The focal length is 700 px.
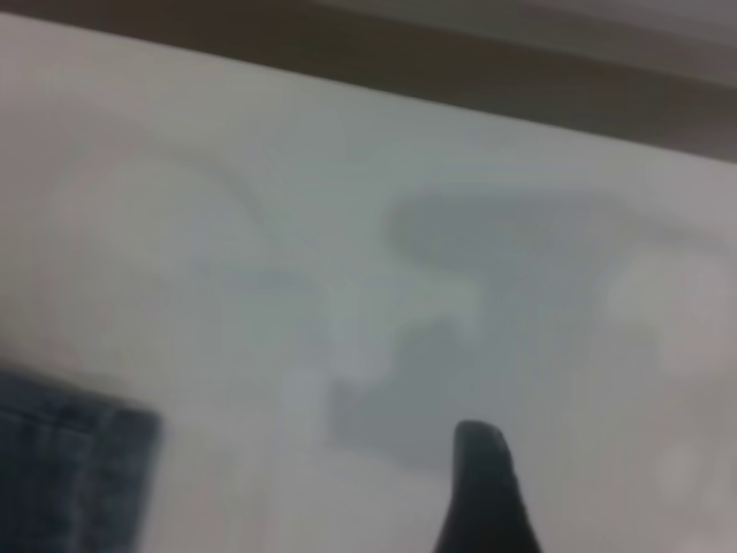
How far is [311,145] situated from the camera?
30.5cm

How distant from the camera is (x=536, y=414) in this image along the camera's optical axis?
0.31 metres

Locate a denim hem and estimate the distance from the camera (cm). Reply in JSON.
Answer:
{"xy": [69, 472], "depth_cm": 29.3}

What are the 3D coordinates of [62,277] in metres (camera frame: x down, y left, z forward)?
(-0.002, 0.126, 0.296)

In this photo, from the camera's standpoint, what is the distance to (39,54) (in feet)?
0.98

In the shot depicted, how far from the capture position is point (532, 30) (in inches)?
12.87

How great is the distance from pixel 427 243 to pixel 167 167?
117mm

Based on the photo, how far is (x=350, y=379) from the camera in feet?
0.99

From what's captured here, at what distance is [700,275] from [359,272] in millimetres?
153

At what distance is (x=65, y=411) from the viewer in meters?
0.29

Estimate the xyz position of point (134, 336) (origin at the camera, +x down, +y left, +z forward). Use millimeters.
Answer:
(23, 96, 297)

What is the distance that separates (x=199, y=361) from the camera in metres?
0.30

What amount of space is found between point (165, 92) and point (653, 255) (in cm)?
22.5

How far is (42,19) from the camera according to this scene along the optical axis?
0.997ft

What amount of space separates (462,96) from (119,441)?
21.4 centimetres
